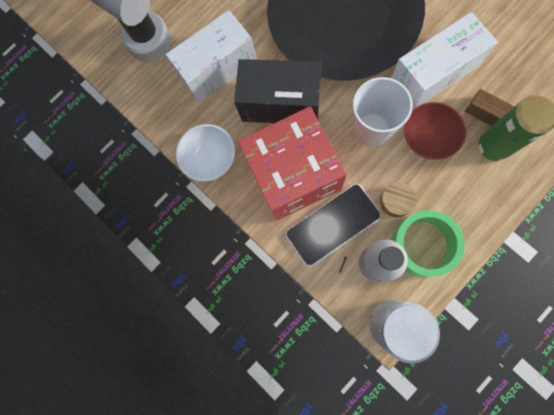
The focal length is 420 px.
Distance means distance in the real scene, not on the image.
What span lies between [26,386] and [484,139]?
71.6 cm

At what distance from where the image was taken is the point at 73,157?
1.471 meters

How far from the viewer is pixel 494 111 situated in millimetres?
651

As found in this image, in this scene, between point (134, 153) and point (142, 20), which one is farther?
point (134, 153)

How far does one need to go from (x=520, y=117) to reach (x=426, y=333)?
0.303 metres

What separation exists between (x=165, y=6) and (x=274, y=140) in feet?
1.226

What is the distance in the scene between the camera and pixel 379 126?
69.0 cm

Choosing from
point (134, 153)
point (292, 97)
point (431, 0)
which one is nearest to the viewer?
point (292, 97)

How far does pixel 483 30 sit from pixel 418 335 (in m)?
0.458

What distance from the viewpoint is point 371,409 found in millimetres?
1254

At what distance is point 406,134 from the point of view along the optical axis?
661 millimetres

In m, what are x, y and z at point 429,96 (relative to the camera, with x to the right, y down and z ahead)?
(0.244, -0.178, 0.676)

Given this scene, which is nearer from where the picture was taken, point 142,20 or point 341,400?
point 142,20

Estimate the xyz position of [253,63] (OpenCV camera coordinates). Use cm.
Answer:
(-3.6, -22.0, 64.5)

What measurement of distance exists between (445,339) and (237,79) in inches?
40.82

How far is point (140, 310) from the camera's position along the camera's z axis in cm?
102.2

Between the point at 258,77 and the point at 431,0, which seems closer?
the point at 258,77

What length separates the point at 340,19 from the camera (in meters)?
0.729

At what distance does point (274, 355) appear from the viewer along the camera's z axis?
1302 millimetres

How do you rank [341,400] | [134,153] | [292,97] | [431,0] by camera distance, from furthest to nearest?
[134,153] > [341,400] > [431,0] > [292,97]

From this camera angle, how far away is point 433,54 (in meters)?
0.632

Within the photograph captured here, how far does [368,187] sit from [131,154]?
102.6 cm

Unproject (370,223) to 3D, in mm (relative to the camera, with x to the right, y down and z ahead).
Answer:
(147, 25, 659)
